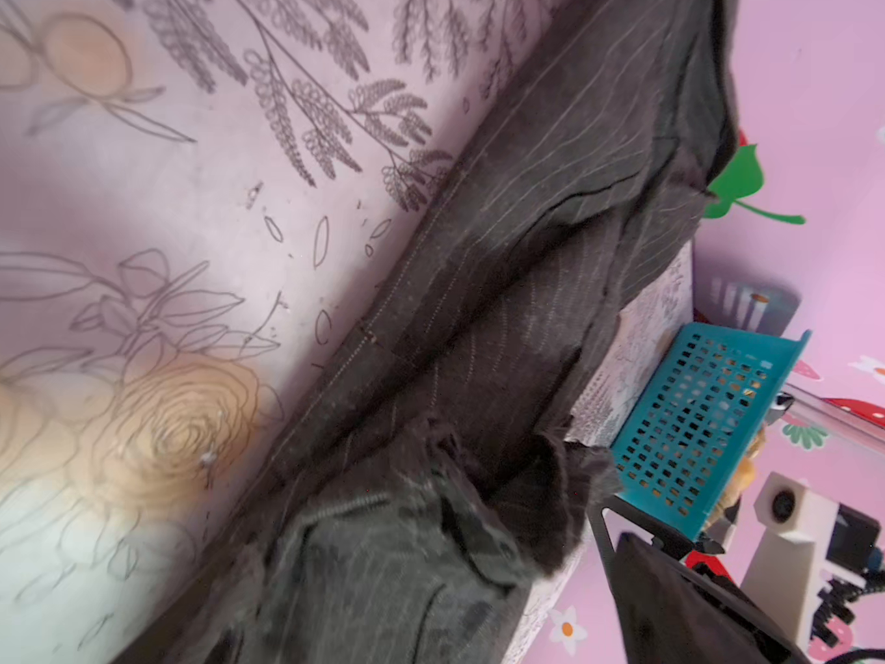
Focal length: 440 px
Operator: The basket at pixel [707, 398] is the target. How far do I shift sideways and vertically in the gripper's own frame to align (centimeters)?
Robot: The gripper should go 27.8cm to the right and 19.2cm down.
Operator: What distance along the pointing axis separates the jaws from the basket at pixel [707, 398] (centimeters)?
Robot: That'd be 29.5cm.
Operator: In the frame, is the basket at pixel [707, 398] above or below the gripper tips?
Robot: In the frame, the basket at pixel [707, 398] is above the gripper tips.
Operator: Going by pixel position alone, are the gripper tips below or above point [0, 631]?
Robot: The gripper tips appear above point [0, 631] in the image.
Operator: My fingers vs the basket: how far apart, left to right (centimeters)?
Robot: I'd say 27.8cm to the right.
